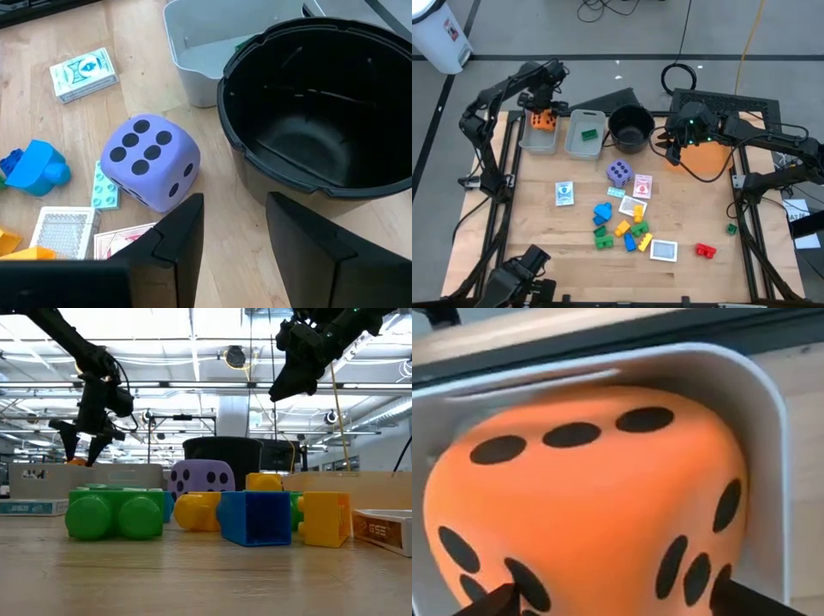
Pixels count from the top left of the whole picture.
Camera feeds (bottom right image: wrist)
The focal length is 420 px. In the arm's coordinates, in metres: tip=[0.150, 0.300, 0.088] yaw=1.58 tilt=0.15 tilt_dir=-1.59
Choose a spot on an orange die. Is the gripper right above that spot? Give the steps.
Orange die: pixel (586, 546)
Where the gripper would land: (615, 595)
Offset right in the picture ≈ -0.006 m
Offset up in the picture ≈ 0.019 m
Picture right, in the arm's axes = (cos(yaw), sin(yaw)) = (cos(1.58), sin(1.58)) = (-0.009, 1.000)
Picture up, in the arm's axes = (-sin(yaw), cos(yaw)) = (-1.000, -0.009)
Move = offset right × picture right + offset up × picture up = -0.006 × (-0.009, 1.000) + 0.019 × (-1.000, -0.009) = (-0.019, -0.006) m
New position = tip + move = (0.150, 0.300) + (-0.019, -0.006) = (0.131, 0.294) m
Distance to move = √((-0.019)² + (-0.006)²) = 0.01992 m
Lined up (within 0.02 m)? 0.01992 < 0.02, so yes
